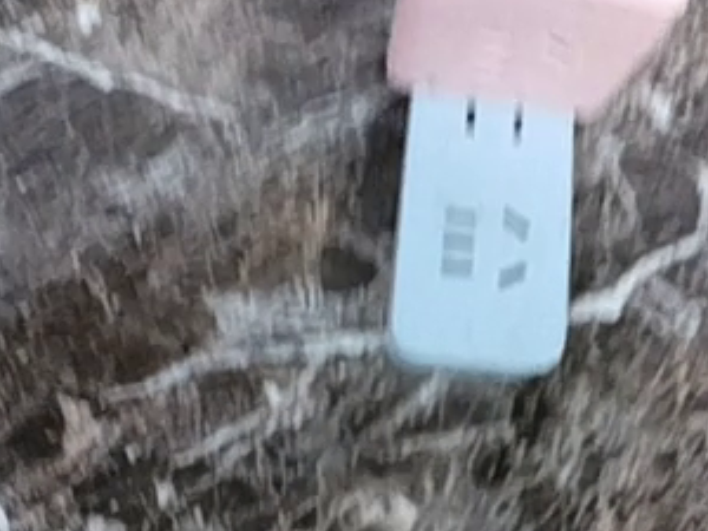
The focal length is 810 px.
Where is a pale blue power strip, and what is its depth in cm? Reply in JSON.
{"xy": [489, 166], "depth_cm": 20.6}
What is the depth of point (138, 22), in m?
0.22
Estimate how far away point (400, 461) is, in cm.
21.6
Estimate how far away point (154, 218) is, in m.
0.21
